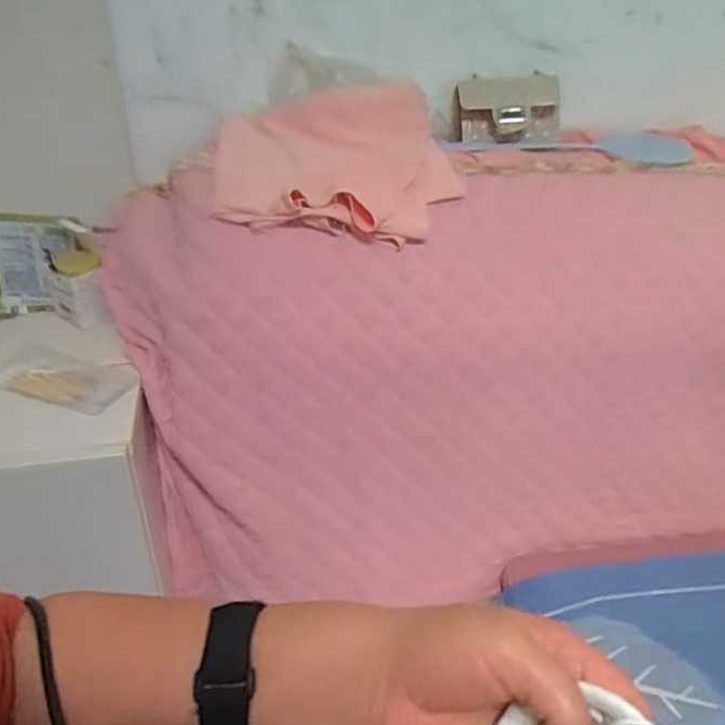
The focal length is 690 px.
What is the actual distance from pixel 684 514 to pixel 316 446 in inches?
22.67

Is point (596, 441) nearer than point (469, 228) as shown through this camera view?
No

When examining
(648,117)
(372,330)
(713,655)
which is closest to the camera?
(372,330)

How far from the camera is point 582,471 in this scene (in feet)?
3.094

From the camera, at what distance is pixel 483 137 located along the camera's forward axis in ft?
2.943

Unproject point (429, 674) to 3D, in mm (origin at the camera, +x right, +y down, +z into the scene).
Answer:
(29, 132, 293)

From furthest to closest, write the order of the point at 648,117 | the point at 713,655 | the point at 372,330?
the point at 648,117 > the point at 713,655 > the point at 372,330

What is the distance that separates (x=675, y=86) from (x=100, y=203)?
2.722ft

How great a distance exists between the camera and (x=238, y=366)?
2.587 feet

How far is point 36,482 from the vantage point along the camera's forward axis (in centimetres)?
73.5

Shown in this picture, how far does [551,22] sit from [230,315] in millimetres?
592

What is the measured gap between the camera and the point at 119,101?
813mm

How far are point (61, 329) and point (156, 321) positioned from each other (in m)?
0.155

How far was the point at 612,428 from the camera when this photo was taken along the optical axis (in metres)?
0.919

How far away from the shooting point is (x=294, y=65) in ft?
2.743

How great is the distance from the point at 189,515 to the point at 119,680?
591mm

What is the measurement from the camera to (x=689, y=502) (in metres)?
1.005

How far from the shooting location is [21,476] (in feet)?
2.387

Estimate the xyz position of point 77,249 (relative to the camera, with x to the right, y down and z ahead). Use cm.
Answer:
(-36.1, -14.4, 90.3)

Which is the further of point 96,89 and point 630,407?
point 630,407

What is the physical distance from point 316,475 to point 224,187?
0.368 m

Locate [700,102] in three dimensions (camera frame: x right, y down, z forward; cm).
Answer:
(51.9, -39.9, 101.6)

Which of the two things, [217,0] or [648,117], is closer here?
[217,0]
